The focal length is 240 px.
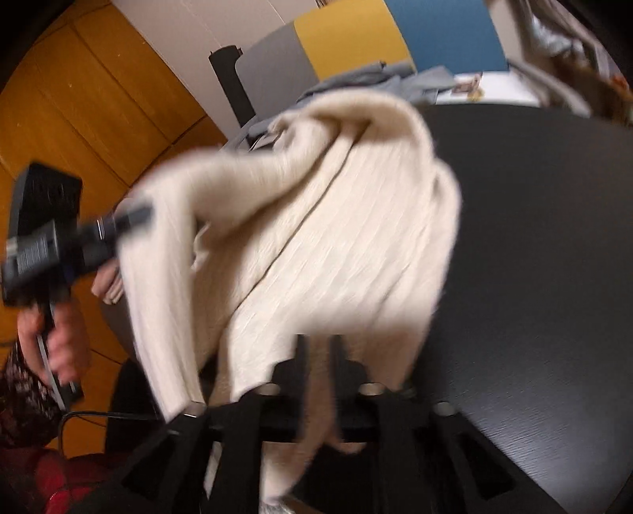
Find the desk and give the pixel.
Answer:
(533,245)

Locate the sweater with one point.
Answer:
(328,221)

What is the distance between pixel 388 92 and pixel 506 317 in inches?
30.19

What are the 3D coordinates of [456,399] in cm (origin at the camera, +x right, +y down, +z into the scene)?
(8.6, 7.5, 11.7)

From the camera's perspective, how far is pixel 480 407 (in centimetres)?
10.6

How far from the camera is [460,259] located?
0.534ft

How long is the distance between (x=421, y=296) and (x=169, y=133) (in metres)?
1.56

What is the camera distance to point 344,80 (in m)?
0.64

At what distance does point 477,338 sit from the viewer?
0.425 ft

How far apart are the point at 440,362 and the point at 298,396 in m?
0.10

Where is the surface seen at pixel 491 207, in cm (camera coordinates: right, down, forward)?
(15.9, -6.2, 17.0)

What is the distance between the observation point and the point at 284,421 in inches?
2.69

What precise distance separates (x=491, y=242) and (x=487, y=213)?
0.112 ft

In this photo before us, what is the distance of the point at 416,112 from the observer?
12.51 inches

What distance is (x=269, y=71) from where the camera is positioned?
0.76 m

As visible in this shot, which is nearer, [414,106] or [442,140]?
[442,140]

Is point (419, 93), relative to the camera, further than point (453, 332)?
Yes

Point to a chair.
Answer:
[395, 35]

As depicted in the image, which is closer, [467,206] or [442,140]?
[467,206]

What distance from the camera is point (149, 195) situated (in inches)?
5.23
